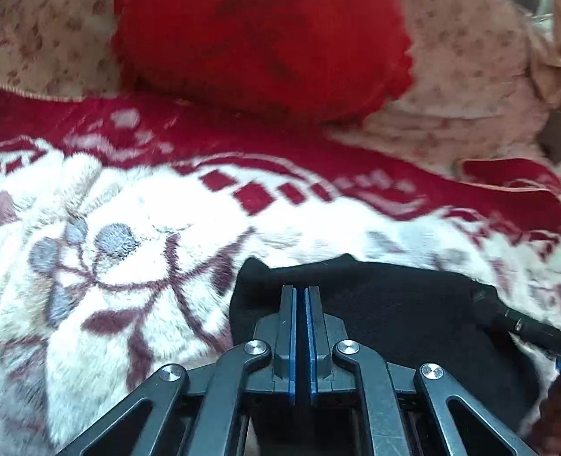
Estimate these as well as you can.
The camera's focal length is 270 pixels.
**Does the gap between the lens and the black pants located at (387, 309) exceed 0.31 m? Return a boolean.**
false

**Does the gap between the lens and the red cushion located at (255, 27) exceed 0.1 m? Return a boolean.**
true

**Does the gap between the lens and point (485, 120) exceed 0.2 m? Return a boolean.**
true

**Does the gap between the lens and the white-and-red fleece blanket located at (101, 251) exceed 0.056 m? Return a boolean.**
true

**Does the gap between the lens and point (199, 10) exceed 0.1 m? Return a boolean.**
true

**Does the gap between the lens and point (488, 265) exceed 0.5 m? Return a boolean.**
false

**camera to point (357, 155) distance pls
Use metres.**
0.30 m

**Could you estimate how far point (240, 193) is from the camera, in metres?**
0.19 m

